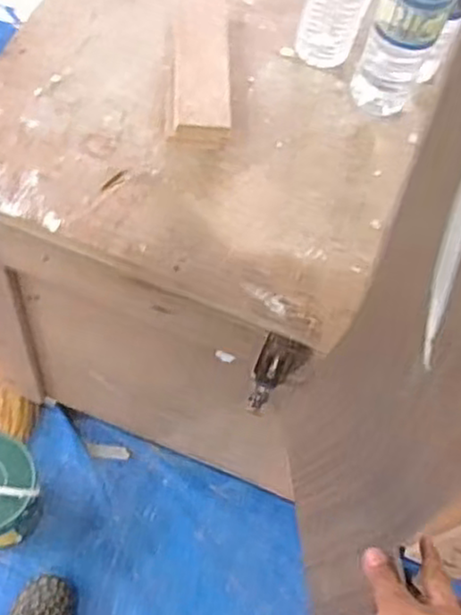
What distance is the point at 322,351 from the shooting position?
30.44 inches

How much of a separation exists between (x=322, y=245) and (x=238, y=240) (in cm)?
9.9

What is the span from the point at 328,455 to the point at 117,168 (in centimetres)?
40.5

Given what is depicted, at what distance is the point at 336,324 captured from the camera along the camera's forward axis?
0.78 meters

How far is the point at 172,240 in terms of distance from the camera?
31.52 inches

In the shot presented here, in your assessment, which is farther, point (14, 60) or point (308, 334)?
point (14, 60)

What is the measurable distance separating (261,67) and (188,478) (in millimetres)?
838

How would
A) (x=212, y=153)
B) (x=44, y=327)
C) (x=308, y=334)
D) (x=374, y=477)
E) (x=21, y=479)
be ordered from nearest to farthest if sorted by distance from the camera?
(x=374, y=477)
(x=308, y=334)
(x=212, y=153)
(x=44, y=327)
(x=21, y=479)

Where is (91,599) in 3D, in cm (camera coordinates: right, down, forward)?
(-26.2, 54.4, 131.1)

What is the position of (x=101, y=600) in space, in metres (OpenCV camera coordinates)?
(-0.244, 0.546, 1.315)

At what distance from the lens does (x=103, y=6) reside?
37.06 inches

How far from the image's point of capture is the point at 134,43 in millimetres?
920

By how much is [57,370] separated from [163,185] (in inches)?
19.29

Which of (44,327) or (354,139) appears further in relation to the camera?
(44,327)

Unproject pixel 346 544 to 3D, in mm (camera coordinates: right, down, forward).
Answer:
(115, 238, 720)

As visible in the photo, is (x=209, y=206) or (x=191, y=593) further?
(x=191, y=593)

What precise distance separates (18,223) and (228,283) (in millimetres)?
247

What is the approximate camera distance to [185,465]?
56.96 inches

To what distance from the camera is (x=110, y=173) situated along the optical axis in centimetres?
82.2

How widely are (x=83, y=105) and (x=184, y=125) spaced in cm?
13.8

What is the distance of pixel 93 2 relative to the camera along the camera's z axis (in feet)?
3.09

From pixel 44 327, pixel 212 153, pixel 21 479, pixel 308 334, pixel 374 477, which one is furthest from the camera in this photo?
pixel 21 479

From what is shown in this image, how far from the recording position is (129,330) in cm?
99.7
